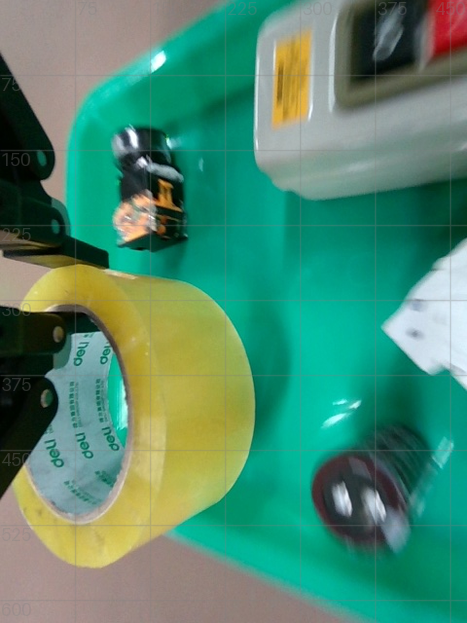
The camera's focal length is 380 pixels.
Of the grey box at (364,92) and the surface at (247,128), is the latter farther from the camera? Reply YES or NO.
YES
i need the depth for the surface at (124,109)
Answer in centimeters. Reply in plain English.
In camera coordinates, the surface at (124,109) has a depth of 23.8 centimeters.
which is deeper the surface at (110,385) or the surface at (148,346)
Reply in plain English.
As for the surface at (110,385) and the surface at (148,346), the farther away is the surface at (110,385).
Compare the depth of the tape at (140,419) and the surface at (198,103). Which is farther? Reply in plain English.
Between the tape at (140,419) and the surface at (198,103), the greater distance from the camera belongs to the surface at (198,103).
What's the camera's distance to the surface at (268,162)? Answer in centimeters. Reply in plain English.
From the lens, the surface at (268,162) is about 14.0 centimeters away.
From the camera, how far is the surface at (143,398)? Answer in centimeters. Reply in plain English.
The surface at (143,398) appears at a camera distance of 11.1 centimeters.
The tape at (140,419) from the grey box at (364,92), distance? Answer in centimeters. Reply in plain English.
A string stretched from the tape at (140,419) to the grey box at (364,92) would measure 12.2 centimeters.
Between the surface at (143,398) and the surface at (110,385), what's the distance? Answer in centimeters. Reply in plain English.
Taking depth into account, the surface at (143,398) and the surface at (110,385) are 8.9 centimeters apart.
